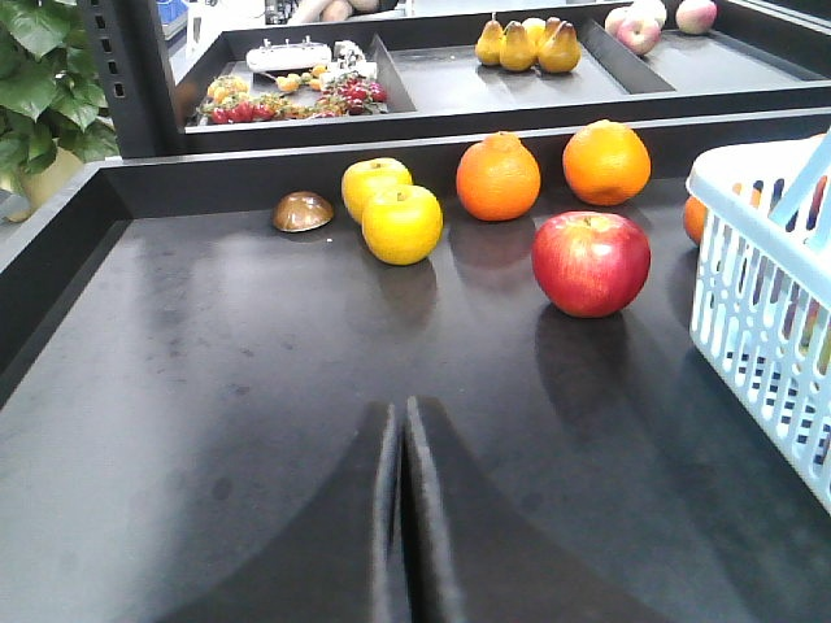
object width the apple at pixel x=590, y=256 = 94 millimetres
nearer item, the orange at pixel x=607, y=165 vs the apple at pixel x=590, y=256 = the apple
